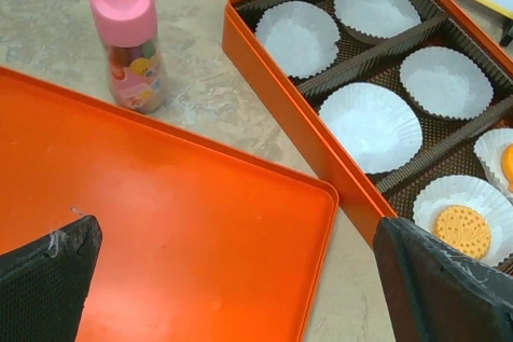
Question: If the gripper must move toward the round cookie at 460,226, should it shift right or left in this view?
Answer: Right

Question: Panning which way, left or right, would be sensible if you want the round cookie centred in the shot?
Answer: Right

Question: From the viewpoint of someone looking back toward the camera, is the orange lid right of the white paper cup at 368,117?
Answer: Yes

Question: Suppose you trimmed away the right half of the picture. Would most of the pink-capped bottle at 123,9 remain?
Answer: Yes

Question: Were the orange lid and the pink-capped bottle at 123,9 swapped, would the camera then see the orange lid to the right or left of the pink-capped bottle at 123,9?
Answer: Right

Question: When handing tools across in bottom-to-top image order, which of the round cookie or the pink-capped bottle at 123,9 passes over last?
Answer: The pink-capped bottle

